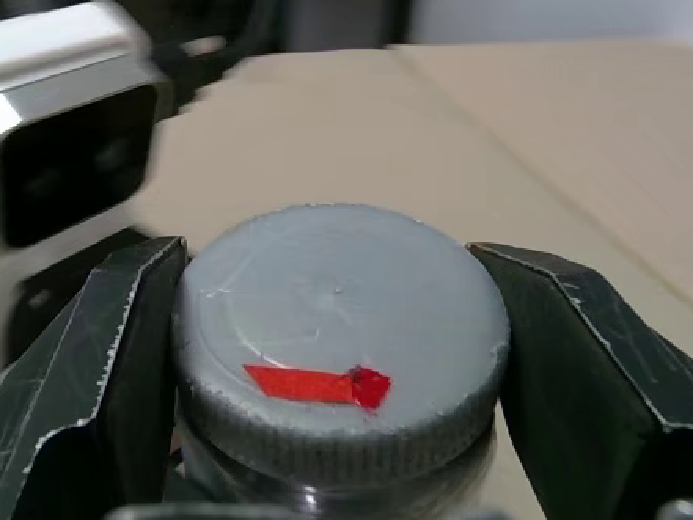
[request] Check whether the width of the lid is under 10 centimeters.
[reply] yes
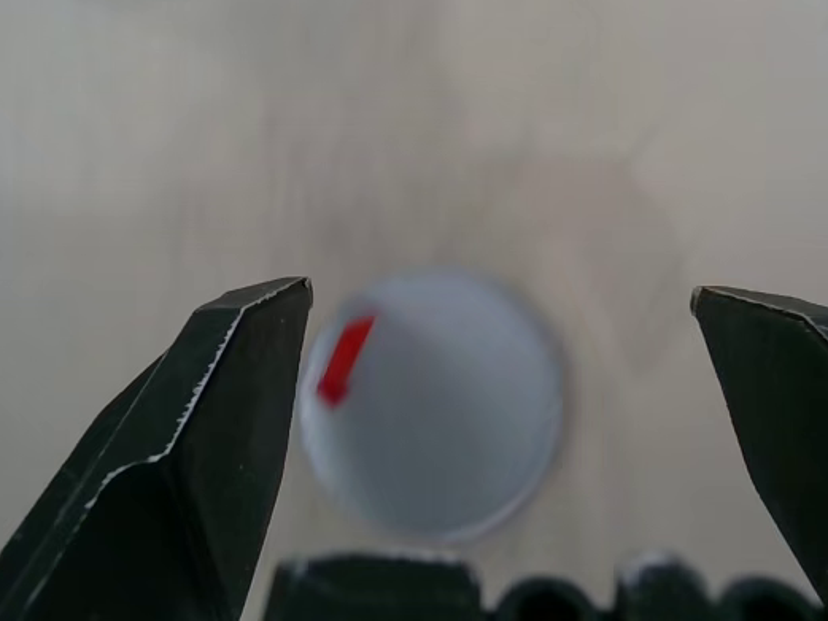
[request] Check whether the width of the grey lid is under 7 centimeters.
[reply] yes
